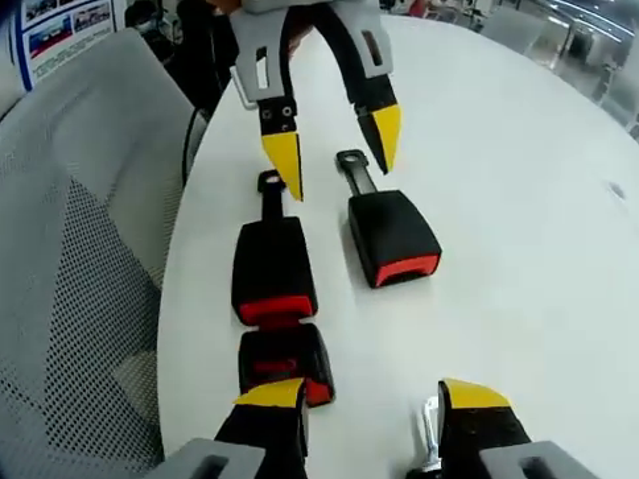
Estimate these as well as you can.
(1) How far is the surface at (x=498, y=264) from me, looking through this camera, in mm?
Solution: 201 mm.
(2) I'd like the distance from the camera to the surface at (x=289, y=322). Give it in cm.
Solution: 16.4 cm.
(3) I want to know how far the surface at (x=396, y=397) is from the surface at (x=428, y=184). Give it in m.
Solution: 0.193 m.
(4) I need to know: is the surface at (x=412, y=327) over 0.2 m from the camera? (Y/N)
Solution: N.
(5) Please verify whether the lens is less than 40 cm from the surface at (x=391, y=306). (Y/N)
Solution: Y.
